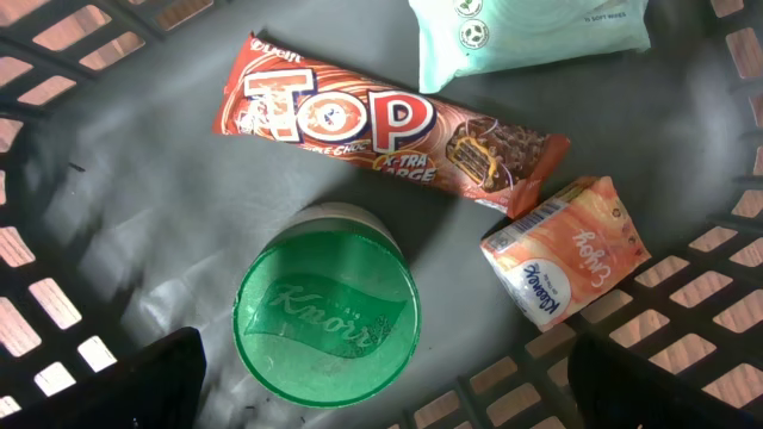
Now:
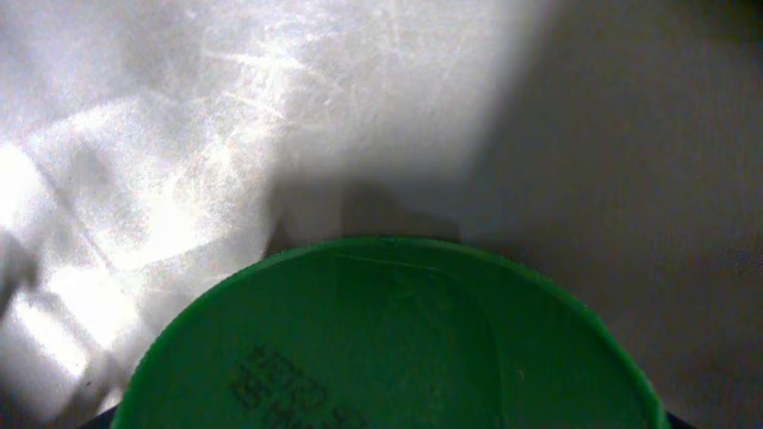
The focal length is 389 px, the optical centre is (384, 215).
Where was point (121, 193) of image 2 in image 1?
[215, 288]
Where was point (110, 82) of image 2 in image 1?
[211, 248]
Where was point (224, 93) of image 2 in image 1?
[251, 243]
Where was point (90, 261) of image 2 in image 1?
[202, 320]
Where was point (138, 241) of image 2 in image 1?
[222, 307]
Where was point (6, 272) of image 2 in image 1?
[169, 333]
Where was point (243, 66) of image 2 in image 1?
[256, 233]
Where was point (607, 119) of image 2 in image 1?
[382, 222]
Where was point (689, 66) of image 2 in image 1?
[400, 200]
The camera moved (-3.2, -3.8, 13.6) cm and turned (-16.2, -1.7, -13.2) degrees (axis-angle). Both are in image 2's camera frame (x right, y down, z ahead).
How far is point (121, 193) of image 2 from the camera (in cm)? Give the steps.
In image 1: (215, 288)
Lens distortion: small
Without the rotation = (215, 288) rotated by (16.2, 1.7, 13.2) degrees = (229, 139)
Shift in x = 229 - 121 = 108 px
Pixels from centre = 229 - 384 = -155 px
Depth = (focal length · move right - pixels from centre · move ahead) / shift = (389 · (-3.2) - (-155) · 13.6) / 108 = (-1244.8 - (-2108)) / 108 = 863.2 / 108 = 8.0 cm
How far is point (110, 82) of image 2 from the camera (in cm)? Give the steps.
In image 1: (211, 248)
Lens distortion: small
Without the rotation = (211, 248) rotated by (16.2, 1.7, 13.2) degrees = (229, 98)
Shift in x = 229 - 110 = 119 px
Pixels from centre = 229 - 384 = -155 px
Depth = (focal length · move right - pixels from centre · move ahead) / shift = (389 · (-3.2) - (-155) · 13.6) / 119 = (-1244.8 - (-2108)) / 119 = 863.2 / 119 = 7.3 cm
